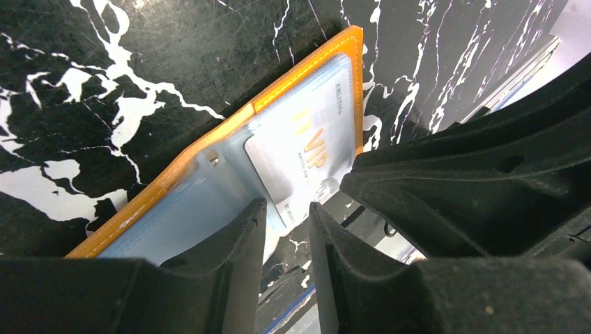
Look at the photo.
Input: Depth of the spot at column 81, row 177 from the viewer in meters? A rough figure will do.
Output: 0.09 m.
Input: Estimate the distance that separates the spot at column 43, row 215 and the spot at column 471, row 296. Answer in meters. A rough figure will do.
Output: 0.11 m.
Input: Does the camera see the spot at column 470, row 92 at a greater distance than the spot at column 471, row 296?
Output: Yes.
Input: I need to know: is the spot at column 183, row 214 nearer the camera than the spot at column 70, row 90 is?
Output: No.
Input: Please report the distance between the lens and the spot at column 66, row 132. Answer in meters. A rough figure will do.
Output: 0.08 m.
Input: Please determine how far apart the spot at column 70, row 90 and the spot at column 183, row 214 are. Answer in meters. A rough figure will do.
Output: 0.06 m.
